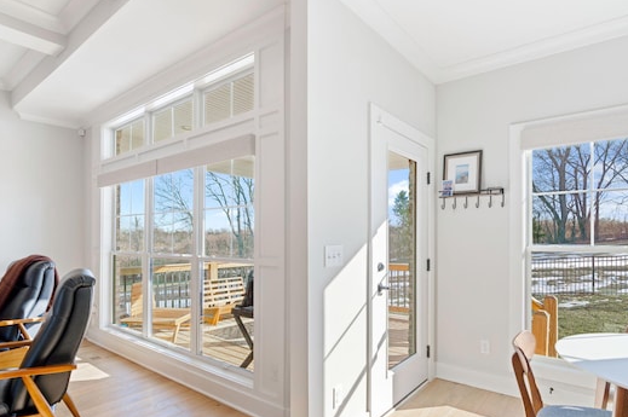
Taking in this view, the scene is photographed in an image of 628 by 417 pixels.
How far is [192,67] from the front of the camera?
3.14 meters

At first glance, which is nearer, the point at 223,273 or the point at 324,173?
the point at 324,173

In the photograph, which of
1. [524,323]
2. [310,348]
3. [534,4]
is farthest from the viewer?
[524,323]

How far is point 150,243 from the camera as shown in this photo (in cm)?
377

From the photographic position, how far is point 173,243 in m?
3.52

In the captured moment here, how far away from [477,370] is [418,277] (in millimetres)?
908

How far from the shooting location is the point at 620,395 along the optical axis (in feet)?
3.94

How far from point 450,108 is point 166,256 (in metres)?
2.93

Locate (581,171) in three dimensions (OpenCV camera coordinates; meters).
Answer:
(1.97, -0.27, 2.66)

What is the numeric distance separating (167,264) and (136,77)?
1784 millimetres

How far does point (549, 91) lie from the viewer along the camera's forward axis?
8.94 feet

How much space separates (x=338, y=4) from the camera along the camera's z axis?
2.16 metres

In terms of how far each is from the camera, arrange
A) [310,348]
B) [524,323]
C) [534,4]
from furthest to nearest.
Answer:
[524,323], [534,4], [310,348]

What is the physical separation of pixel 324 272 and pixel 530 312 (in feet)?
6.12

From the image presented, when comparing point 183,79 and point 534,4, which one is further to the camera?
point 183,79

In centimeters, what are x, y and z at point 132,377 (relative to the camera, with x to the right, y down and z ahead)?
(-158, 149, 317)

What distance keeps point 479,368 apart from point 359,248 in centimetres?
162

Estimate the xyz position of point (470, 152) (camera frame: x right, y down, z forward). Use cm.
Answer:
(130, -46, 303)

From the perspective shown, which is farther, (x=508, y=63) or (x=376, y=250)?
(x=508, y=63)

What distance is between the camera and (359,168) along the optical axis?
2.29m

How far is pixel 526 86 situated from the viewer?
2.82 meters

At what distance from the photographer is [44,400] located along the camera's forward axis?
181cm

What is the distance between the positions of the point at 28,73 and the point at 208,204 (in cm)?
246
